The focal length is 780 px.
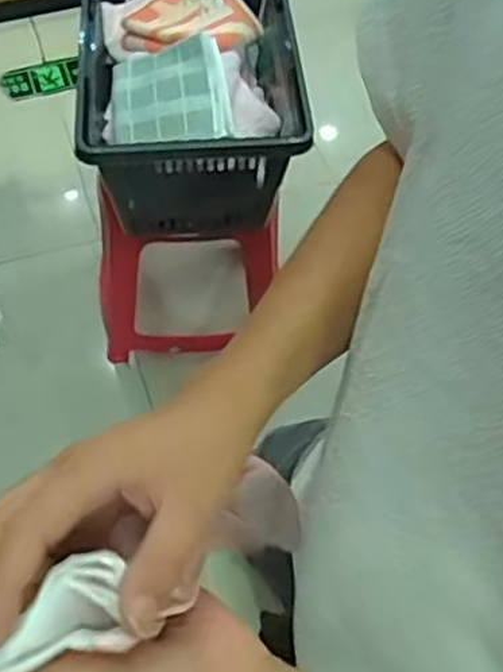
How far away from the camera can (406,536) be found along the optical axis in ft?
1.20

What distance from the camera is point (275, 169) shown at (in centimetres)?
116.5

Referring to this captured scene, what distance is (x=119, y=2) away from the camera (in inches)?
51.38

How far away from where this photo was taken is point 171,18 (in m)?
1.24

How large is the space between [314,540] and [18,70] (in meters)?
2.27

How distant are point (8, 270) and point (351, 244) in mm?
1581

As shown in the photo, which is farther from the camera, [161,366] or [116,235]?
[161,366]

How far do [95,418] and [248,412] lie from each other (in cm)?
172.6

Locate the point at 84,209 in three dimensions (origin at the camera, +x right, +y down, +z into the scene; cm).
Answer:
(-50.3, -37.9, 228.1)

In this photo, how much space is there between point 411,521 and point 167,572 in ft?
0.37

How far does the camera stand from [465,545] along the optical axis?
333 millimetres

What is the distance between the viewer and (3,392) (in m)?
1.88

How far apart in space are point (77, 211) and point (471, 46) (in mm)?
2076

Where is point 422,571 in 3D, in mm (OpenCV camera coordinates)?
(73, 101, 358)

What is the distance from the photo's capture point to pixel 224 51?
117.5cm

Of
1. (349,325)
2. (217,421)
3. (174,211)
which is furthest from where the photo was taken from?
(174,211)

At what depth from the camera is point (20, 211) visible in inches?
85.60

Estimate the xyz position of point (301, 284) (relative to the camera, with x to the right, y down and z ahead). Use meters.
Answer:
(0.027, -0.030, 0.437)

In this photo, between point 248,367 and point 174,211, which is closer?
point 248,367

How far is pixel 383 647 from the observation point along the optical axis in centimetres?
39.2

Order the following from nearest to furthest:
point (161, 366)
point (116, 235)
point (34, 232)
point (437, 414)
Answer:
point (437, 414), point (116, 235), point (161, 366), point (34, 232)

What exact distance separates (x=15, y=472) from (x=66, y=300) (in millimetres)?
442
